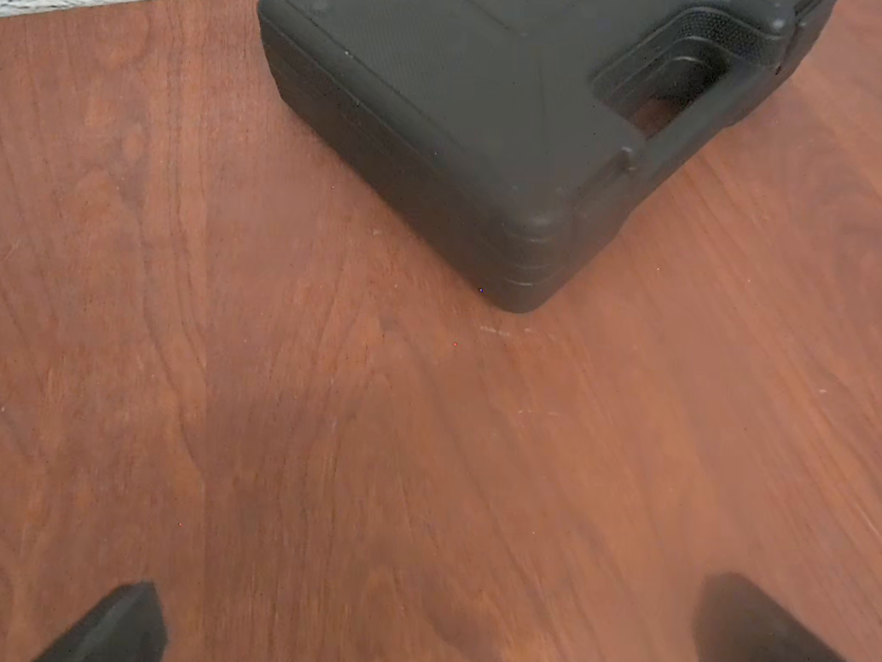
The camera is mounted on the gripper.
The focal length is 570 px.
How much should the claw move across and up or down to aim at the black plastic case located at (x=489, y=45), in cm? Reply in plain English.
Slide 2.2 cm right and 5.4 cm up.

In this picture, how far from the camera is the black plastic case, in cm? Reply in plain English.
Close to 24.8 cm.

